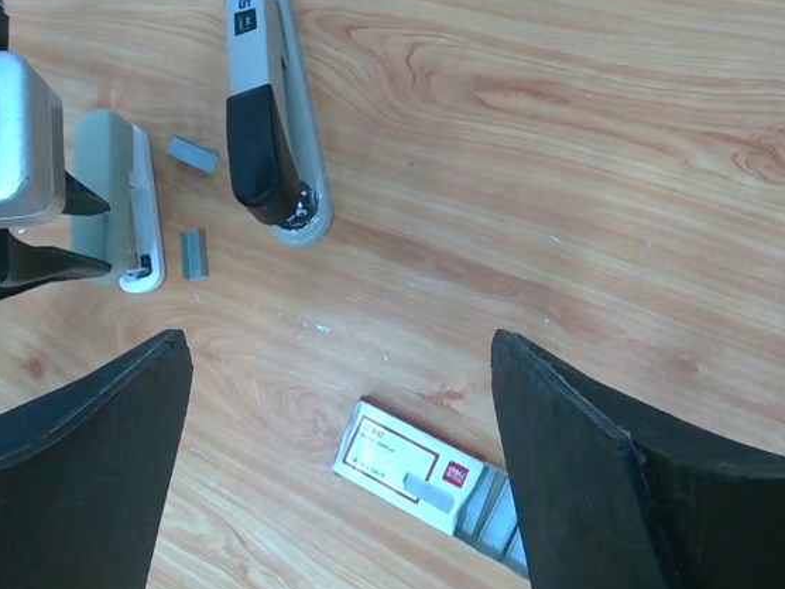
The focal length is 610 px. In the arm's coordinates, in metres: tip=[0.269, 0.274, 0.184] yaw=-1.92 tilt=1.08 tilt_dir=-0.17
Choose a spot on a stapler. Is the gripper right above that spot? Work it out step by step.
Stapler: at (273, 139)
Going straight down, the gripper lands at: (438, 366)
Gap right in the image ~ -0.064 m
Gap up in the image ~ 0.106 m
Image right, in the arm's axes = (cos(yaw), sin(yaw)) = (cos(-1.92), sin(-1.92)) = (-0.342, -0.940)
Image up, in the arm's axes = (-sin(yaw), cos(yaw)) = (0.940, -0.342)
Move = gap right * image right + gap up * image up = -0.064 * (-0.342, -0.940) + 0.106 * (0.940, -0.342) = (0.122, 0.024) m
Goal = tip + move = (0.269, 0.274) + (0.122, 0.024) = (0.391, 0.298) m
Distance to move = sqrt(0.122**2 + 0.024**2) = 0.124 m
Lined up (within 0.02 m)? 0.124 >= 0.02, so no
